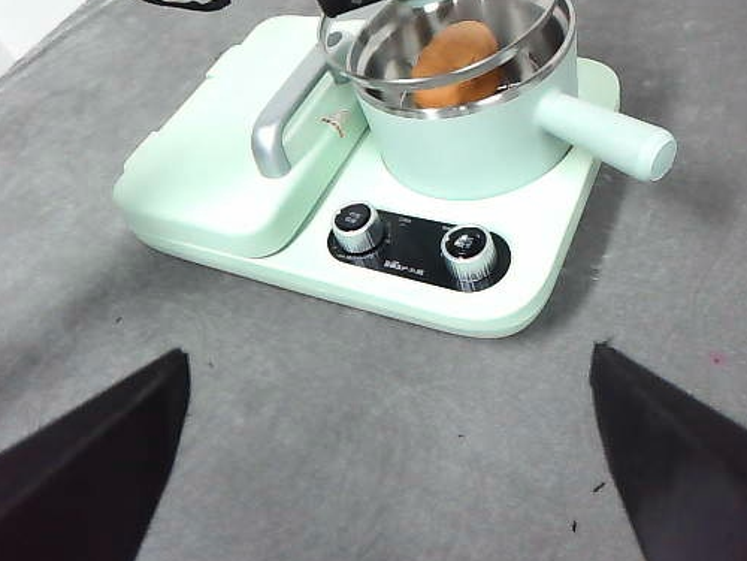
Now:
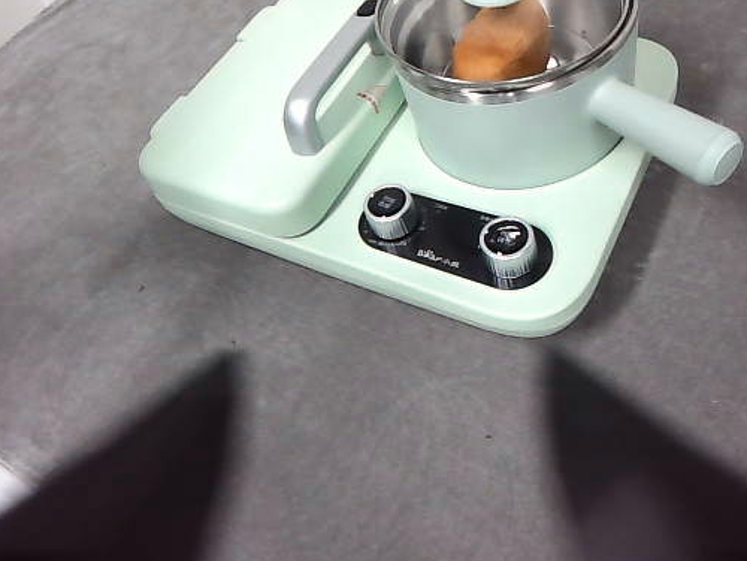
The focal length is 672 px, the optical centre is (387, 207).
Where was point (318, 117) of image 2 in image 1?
[285, 141]
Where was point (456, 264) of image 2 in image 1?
[421, 271]
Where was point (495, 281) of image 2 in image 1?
[458, 286]
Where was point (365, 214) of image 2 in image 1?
[333, 231]
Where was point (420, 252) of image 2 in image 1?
[387, 263]
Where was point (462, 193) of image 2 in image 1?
[424, 206]
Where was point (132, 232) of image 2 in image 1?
[108, 266]
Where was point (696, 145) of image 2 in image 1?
[634, 145]
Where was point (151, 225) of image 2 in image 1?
[127, 258]
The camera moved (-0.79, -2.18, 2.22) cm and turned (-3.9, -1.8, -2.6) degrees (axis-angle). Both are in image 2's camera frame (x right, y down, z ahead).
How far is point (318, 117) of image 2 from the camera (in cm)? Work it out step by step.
Match in image 1: (285, 141)
Lens distortion: small
Corrected for the turn = (285, 141) rotated by (3.9, 1.8, 2.6) degrees = (310, 91)
Disparity in y = 91 − 117 = -26 px
Pixels from centre = 91 − 207 = -116 px
Depth = (focal length × move down − pixels from centre × move ahead) / disparity = (672 × (-2.18) − (-116) × 2.22) / (-26) = (-1464.96 − (-257.52)) / (-26) = -1207.44 / (-26) = 46.4 cm
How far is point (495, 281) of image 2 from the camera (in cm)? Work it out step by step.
Match in image 1: (458, 286)
Lens distortion: small
Corrected for the turn = (458, 286) rotated by (3.9, 1.8, 2.6) degrees = (476, 244)
Disparity in y = 244 − 281 = -37 px
Pixels from centre = 244 − 207 = 37 px
Depth = (focal length × move down − pixels from centre × move ahead) / disparity = (672 × (-2.18) − 37 × 2.22) / (-37) = (-1464.96 − 82.14) / (-37) = -1547.1 / (-37) = 41.8 cm
